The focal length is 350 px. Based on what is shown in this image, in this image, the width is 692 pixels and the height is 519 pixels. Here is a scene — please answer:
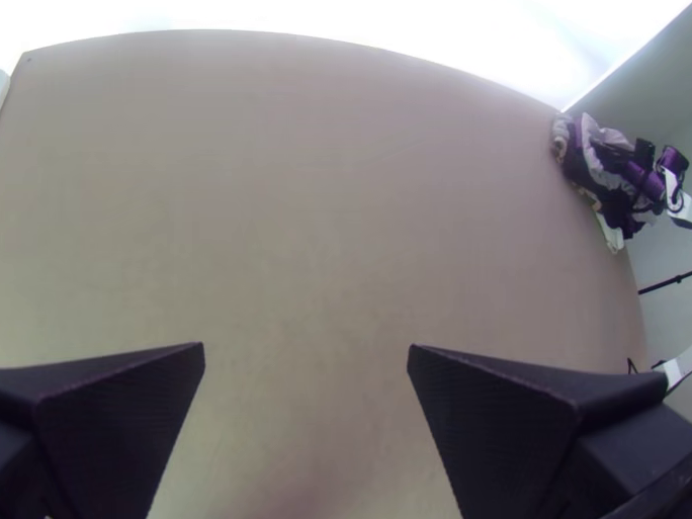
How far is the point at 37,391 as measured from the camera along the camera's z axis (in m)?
0.037

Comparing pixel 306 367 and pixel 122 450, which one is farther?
pixel 306 367

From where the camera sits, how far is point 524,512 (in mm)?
44

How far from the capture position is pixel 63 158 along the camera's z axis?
26.8 cm

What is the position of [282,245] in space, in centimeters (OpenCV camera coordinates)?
(-6.1, -1.4, 33.2)

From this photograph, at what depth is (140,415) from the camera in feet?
0.209

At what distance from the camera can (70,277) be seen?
24.2 cm

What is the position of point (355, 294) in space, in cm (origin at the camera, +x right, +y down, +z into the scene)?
(1.0, 3.5, 34.4)

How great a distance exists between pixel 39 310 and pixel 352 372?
30.1 cm

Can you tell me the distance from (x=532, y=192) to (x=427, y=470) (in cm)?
46.1

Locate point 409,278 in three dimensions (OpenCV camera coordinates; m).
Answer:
(0.069, 0.021, 0.374)

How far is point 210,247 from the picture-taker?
0.997 ft

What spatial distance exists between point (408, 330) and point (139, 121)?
0.369 metres

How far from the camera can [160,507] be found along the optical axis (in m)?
0.210

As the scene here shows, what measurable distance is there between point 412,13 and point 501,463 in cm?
82.5

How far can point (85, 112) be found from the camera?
29.1 centimetres

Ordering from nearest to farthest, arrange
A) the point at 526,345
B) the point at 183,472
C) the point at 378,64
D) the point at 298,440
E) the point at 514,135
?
the point at 183,472 → the point at 298,440 → the point at 526,345 → the point at 378,64 → the point at 514,135

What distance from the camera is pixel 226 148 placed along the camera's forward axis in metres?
0.343

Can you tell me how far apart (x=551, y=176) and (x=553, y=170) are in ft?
0.090

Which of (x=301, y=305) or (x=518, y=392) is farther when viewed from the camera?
(x=301, y=305)

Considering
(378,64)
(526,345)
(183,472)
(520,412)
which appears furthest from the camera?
(378,64)

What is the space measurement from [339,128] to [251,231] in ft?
0.585

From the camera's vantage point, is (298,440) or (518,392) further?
(298,440)
